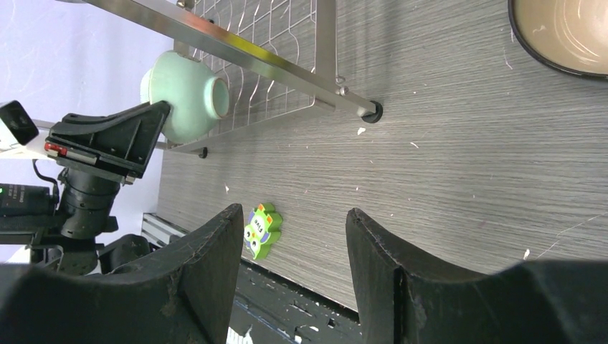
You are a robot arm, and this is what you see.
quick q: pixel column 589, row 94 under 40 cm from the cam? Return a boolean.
true
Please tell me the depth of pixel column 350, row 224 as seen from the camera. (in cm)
13.8 cm
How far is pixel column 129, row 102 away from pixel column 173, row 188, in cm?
26.8 cm
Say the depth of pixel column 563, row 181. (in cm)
21.0 cm
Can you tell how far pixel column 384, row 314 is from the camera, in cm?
8.4 cm
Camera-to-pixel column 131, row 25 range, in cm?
75.9 cm
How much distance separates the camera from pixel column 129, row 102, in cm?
77.2 cm
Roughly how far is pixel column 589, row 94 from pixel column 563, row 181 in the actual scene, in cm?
5.9 cm
